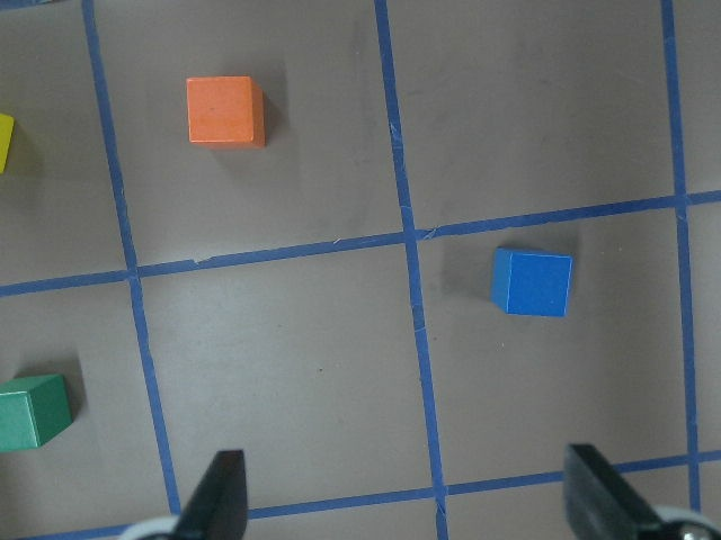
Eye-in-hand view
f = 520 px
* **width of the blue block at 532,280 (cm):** 6
